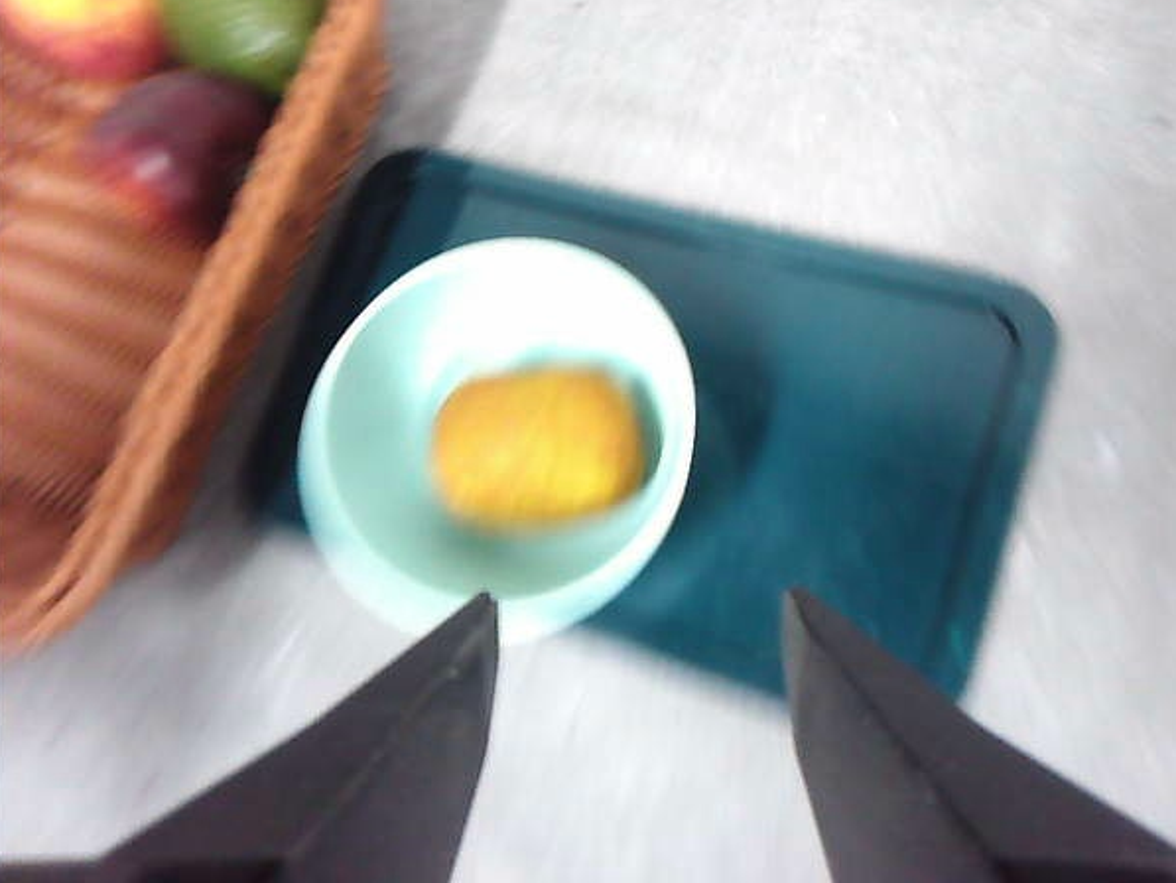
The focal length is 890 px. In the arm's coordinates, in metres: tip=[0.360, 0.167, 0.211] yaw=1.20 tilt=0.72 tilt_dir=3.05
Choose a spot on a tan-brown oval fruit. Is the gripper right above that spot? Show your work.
Tan-brown oval fruit: pixel (538, 446)
Spot straight below the gripper: (766, 666)
Error right in the image ~ -0.062 m
Error up in the image ~ 0.063 m
Image right, in the arm's axes = (cos(yaw), sin(yaw)) = (cos(1.20), sin(1.20)) = (0.362, 0.932)
Image up, in the arm's axes = (-sin(yaw), cos(yaw)) = (-0.932, 0.362)
Move = error right * image right + error up * image up = -0.062 * (0.362, 0.932) + 0.063 * (-0.932, 0.362) = (-0.081, -0.035) m
New position = tip + move = (0.360, 0.167) + (-0.081, -0.035) = (0.279, 0.132) m
Length of the move = sqrt((-0.081)**2 + (-0.035)**2) = 0.088 m
Lined up (within 0.02 m)? 0.088 >= 0.02, so no
